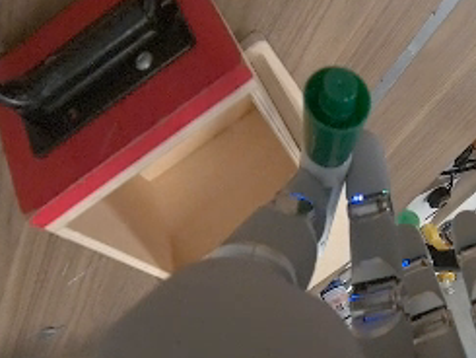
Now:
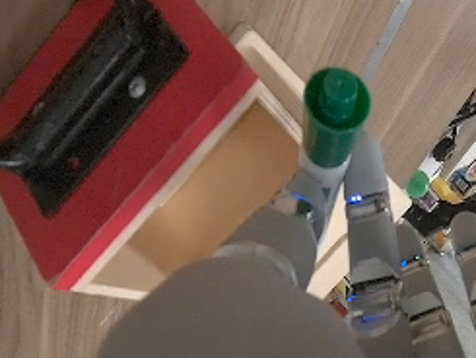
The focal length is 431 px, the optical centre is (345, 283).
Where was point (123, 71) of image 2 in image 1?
[133, 44]
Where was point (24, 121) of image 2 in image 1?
[34, 69]
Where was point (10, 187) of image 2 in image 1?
[9, 124]
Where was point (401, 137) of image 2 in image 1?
[398, 168]
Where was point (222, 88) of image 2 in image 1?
[220, 76]
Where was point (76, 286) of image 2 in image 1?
[51, 226]
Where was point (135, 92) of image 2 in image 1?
[140, 65]
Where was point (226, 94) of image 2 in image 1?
[223, 82]
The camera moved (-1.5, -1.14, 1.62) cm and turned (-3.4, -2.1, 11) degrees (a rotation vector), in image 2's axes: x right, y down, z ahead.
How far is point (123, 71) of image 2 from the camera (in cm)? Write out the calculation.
Match in image 1: (133, 44)
Lens distortion: small, but non-square pixels can throw off triangulation
Depth by eye: about 16.7 cm
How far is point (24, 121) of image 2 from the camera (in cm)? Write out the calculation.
Match in image 1: (34, 69)
Lens distortion: small, but non-square pixels can throw off triangulation
Depth by eye: about 17.7 cm
